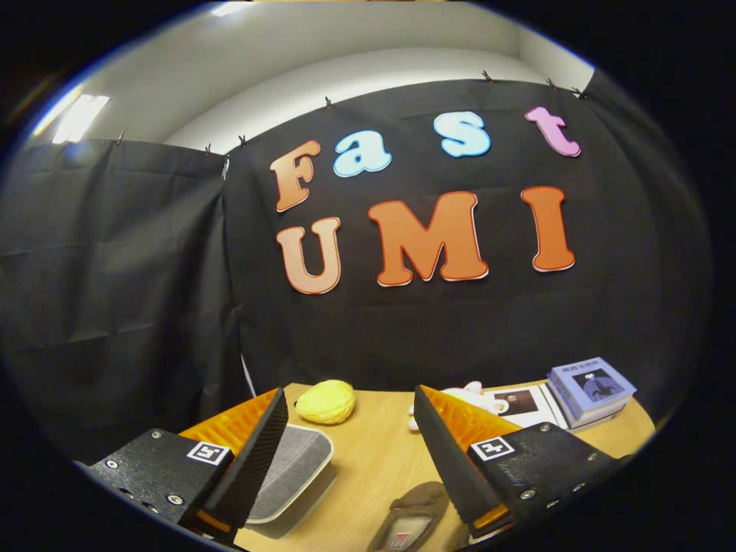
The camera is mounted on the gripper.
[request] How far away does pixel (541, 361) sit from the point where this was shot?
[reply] 64.9 cm
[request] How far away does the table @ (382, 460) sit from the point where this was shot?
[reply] 39.0 cm
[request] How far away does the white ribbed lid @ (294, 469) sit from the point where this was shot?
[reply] 23.1 cm
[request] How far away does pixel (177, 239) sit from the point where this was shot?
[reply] 87.0 cm
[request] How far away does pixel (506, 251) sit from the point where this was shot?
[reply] 70.1 cm
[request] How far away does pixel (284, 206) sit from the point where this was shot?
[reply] 101.4 cm
